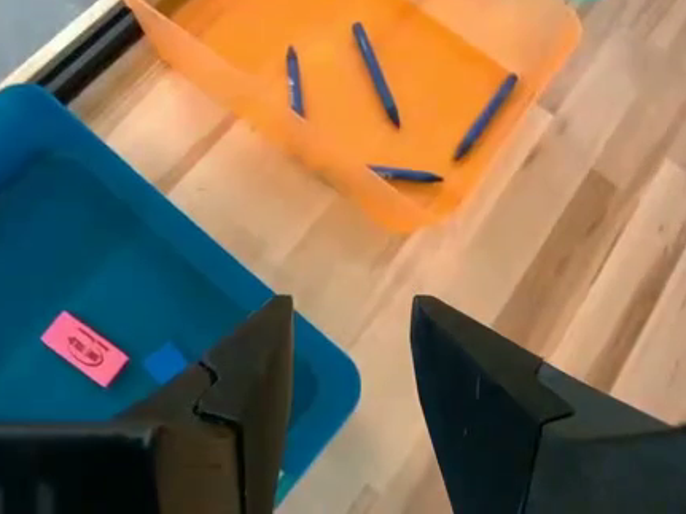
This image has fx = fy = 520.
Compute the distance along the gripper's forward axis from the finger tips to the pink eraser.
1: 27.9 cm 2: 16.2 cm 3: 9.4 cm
2
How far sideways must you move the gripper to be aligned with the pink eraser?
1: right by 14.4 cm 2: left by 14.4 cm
2
